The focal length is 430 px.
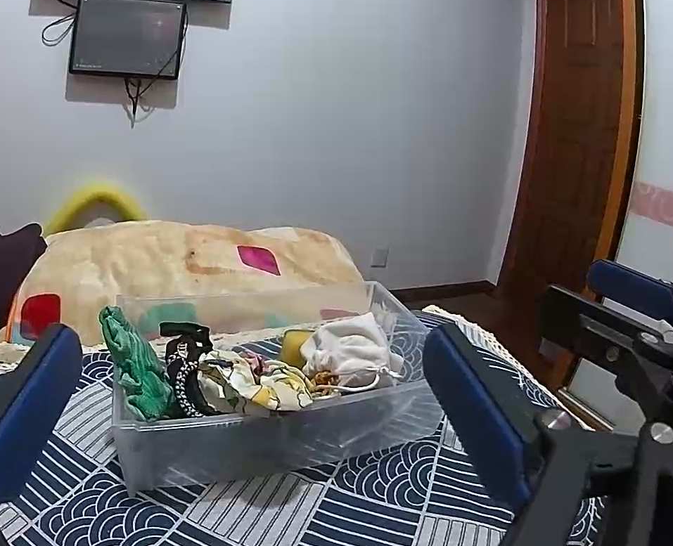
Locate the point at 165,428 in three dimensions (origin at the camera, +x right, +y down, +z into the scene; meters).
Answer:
(-0.095, 0.095, 0.229)

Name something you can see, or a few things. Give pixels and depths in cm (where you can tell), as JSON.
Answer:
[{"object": "floral scrunchie", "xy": [254, 382], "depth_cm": 26.7}, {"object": "yellow sponge", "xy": [294, 346]}, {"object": "clear plastic bin", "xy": [254, 445]}, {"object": "black band", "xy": [183, 372]}, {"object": "wooden door", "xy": [570, 133], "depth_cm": 197.1}, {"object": "beige blanket", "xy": [183, 259], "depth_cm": 80.2}]

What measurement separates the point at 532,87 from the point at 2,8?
2.615 meters

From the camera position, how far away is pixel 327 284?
37.12 inches

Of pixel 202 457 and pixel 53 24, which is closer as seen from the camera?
pixel 202 457

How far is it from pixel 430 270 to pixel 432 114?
0.824 metres

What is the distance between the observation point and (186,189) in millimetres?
1561

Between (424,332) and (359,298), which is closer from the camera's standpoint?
(424,332)

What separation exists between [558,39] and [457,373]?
253.6 cm

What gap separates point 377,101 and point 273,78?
496 mm

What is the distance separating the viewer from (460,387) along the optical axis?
0.106 meters

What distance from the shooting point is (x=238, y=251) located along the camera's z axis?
89.6 cm

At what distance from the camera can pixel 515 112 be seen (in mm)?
2256

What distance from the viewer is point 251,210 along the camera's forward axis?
172.2cm

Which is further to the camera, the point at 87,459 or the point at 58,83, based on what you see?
the point at 58,83

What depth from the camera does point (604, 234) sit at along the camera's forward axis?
1.276m

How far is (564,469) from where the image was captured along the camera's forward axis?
7.0 centimetres

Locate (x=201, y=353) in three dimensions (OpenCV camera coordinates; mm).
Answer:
(-100, 63, 314)
